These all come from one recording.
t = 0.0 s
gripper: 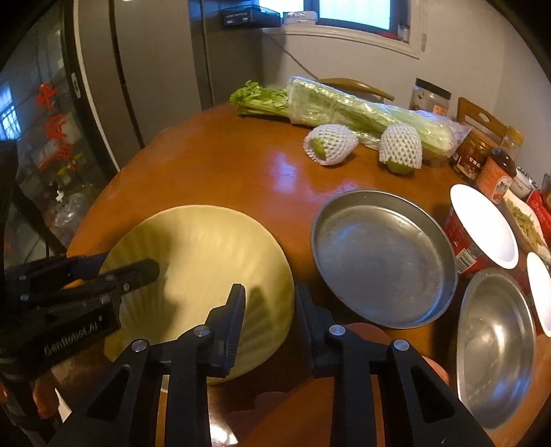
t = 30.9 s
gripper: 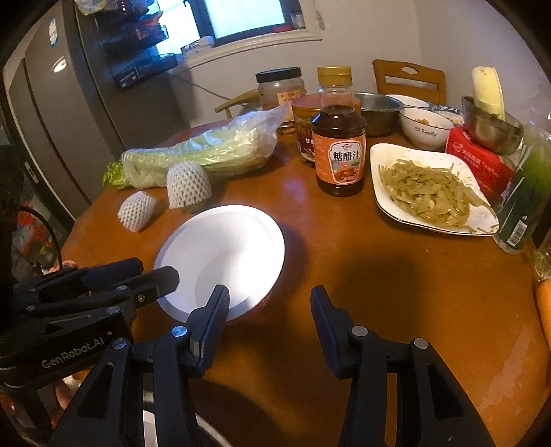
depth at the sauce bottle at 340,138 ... 188 millimetres
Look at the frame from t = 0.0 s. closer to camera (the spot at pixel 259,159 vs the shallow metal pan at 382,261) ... The shallow metal pan at 382,261
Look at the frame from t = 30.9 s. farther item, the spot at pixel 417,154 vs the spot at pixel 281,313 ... The spot at pixel 417,154
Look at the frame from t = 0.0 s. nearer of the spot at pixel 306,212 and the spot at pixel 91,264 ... The spot at pixel 91,264
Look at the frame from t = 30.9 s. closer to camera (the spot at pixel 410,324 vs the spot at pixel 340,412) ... The spot at pixel 340,412
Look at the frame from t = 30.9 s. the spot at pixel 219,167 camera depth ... 270 millimetres
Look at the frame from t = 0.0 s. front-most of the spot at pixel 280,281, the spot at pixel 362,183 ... The spot at pixel 280,281
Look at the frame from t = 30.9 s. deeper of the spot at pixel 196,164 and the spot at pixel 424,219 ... The spot at pixel 196,164
